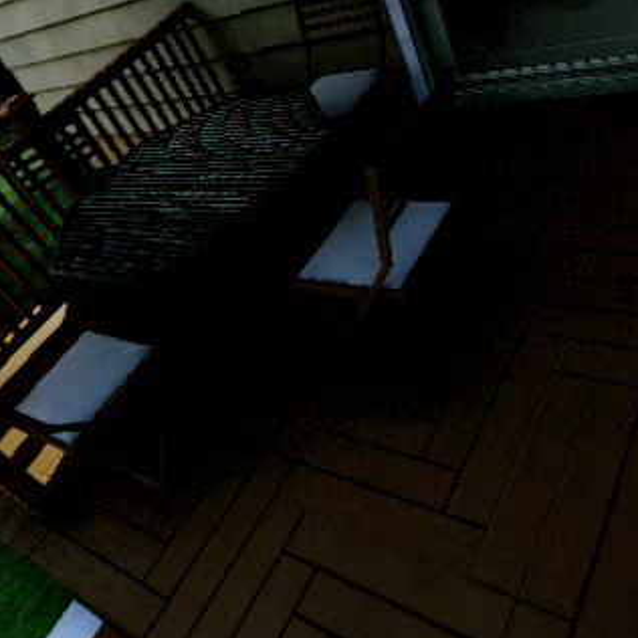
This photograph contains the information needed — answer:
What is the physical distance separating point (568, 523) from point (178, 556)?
1.25m

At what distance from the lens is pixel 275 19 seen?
3765 millimetres

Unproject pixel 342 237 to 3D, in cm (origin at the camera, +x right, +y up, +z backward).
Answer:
(8, 28, -219)

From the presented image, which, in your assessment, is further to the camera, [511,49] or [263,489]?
[511,49]

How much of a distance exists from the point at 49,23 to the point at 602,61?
4.05m

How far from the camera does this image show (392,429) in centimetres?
221

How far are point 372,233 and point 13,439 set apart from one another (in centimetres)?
204

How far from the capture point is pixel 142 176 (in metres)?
2.68

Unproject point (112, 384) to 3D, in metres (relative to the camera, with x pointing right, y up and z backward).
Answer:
(-0.69, -0.21, -2.16)

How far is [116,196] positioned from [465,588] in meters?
1.93

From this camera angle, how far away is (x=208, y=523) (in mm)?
2247

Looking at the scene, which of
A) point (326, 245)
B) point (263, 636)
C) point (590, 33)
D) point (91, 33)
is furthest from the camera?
point (91, 33)

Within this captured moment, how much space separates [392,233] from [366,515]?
0.89 metres

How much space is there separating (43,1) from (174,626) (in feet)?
15.1

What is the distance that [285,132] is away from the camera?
240cm

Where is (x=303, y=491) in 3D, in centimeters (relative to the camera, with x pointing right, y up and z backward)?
(-5, -57, -218)

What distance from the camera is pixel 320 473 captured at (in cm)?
220

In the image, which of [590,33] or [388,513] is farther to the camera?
[590,33]

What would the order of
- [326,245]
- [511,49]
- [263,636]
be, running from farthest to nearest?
[511,49] → [326,245] → [263,636]

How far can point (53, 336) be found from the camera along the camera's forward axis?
358 centimetres

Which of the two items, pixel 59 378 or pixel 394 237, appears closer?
pixel 394 237

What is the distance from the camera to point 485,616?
168cm

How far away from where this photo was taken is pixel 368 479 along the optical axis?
2107 millimetres
